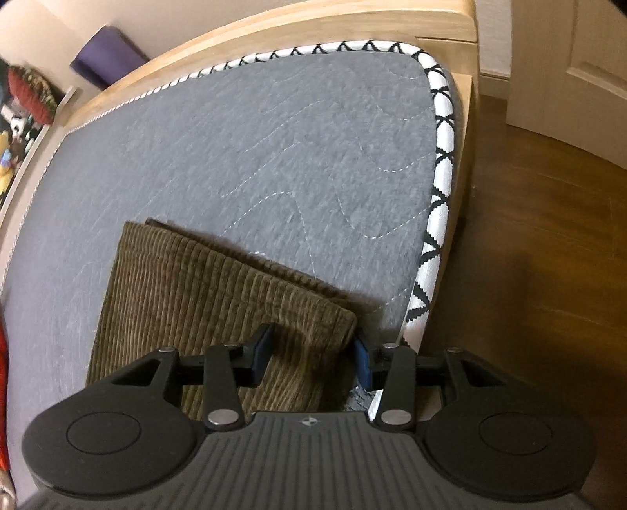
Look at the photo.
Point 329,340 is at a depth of 129 millimetres.
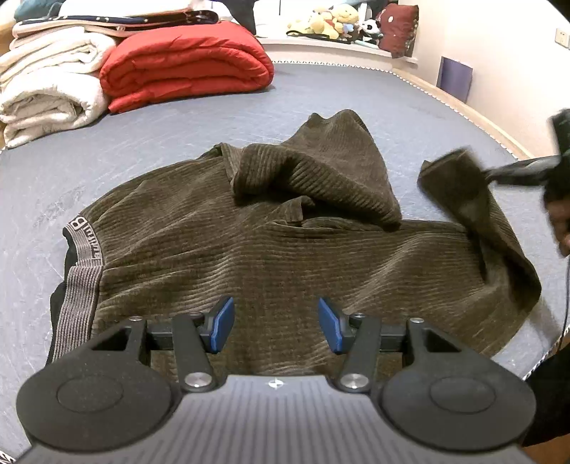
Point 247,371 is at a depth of 219 millimetres.
